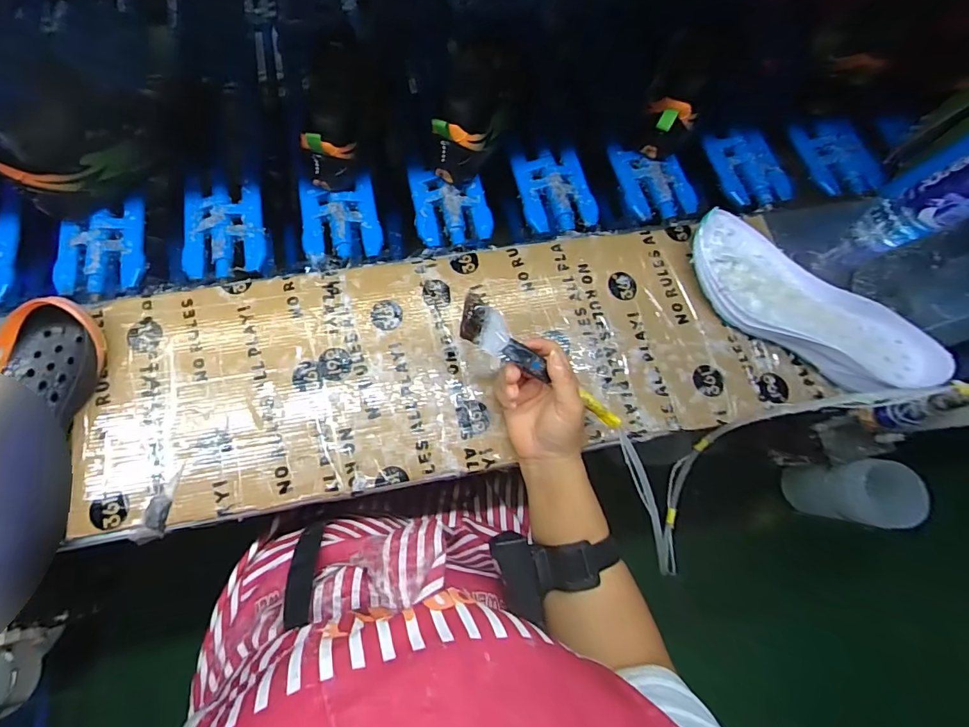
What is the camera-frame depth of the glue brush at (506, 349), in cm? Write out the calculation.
Opposite edges: (464, 302), (620, 431)
True size across the line of sight ~ 18.3 cm
Size in pixels = sqrt((620 - 464)**2 + (431 - 302)**2) = 202 px
Focal length ~ 470 px
Depth = focal length * true size / size in pixels = 470 * 18.3 / 202 = 42.6 cm
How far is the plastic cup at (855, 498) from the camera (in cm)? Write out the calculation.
Opposite edges: (780, 476), (930, 502)
True size across the line of sight ~ 19.2 cm
Size in pixels = sqrt((930 - 780)**2 + (502 - 476)**2) = 152 px
Depth = focal length * true size / size in pixels = 470 * 19.2 / 152 = 59.4 cm
